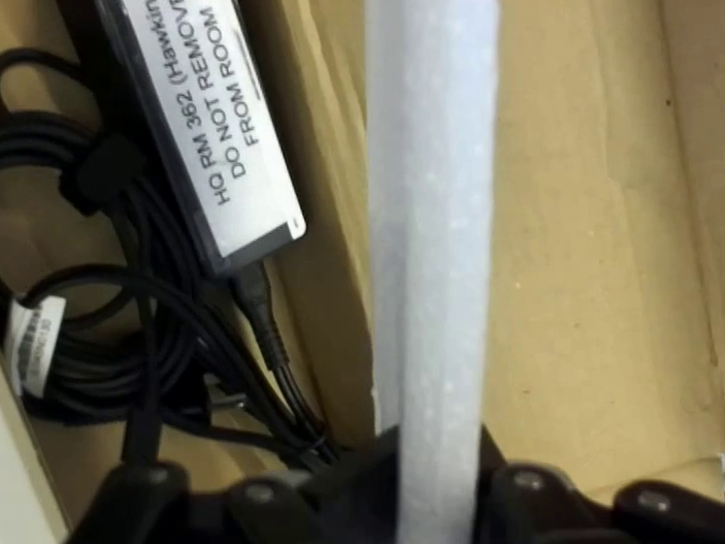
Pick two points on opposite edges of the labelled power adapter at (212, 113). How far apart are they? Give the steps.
True span ≈ 3.8 cm
Edges: (153, 135), (264, 95)
Span in pixels = √((264 − 153)² + (135 − 95)²) = 118 px
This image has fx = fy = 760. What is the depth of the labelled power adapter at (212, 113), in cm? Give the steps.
Depth = focal length × true span ÷ span in pixels = 760 × 3.8 ÷ 118 = 24.5 cm
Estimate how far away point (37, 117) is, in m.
0.235
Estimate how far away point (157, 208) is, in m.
0.250
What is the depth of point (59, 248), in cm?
25.5
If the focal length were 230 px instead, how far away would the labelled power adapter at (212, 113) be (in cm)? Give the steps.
Depth = focal length × true span ÷ span in pixels = 230 × 3.8 ÷ 118 = 7.4 cm
